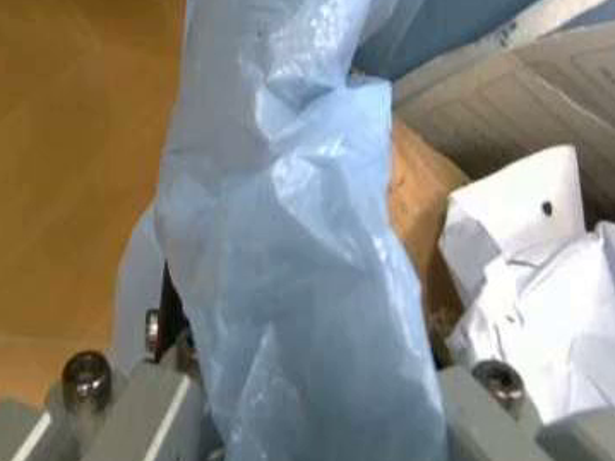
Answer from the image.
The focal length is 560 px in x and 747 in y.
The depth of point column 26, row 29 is 86.2 centimeters.
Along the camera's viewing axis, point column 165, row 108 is 94.4 centimeters out.
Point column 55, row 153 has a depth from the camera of 83.6 centimeters.
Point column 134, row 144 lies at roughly 90.5 centimeters from the camera.
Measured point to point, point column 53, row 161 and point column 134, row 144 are 13.5 centimeters apart.
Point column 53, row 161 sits 83.2 centimeters from the camera.
